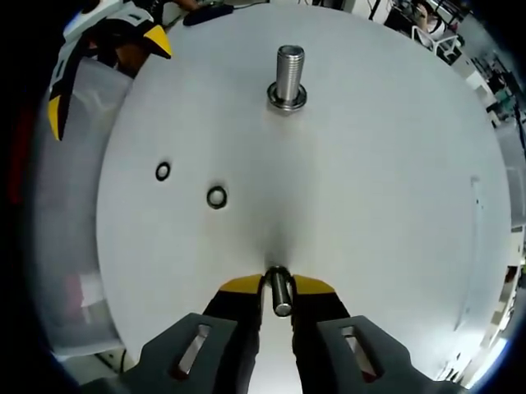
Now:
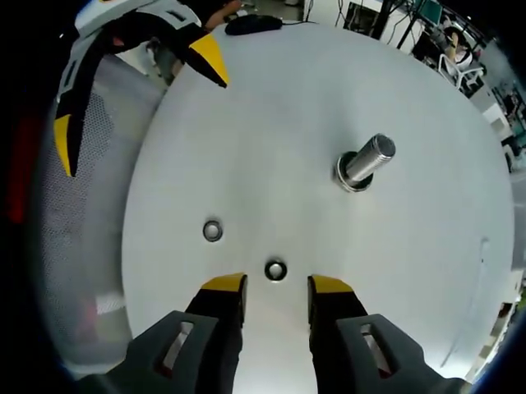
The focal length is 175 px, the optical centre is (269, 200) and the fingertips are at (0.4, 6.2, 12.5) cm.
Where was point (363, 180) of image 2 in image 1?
[295, 98]
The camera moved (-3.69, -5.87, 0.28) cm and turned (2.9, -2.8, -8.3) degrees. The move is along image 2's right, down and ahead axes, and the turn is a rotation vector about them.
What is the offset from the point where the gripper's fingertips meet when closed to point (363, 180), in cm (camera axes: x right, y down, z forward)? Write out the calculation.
Same point in image 1: (295, 98)
Lens distortion: too large to triangulate
Depth by eye ≈ 13.2 cm
Right of the camera ≈ 8.0 cm
Down from the camera ≈ -1.7 cm
From the fingertips = (right, down, depth) - fingertips = (8.0, -1.7, 13.2) - (0.4, 6.2, 12.5) = (7.6, -7.9, 0.7) cm
If I closed now, would that point be between the fingertips? no
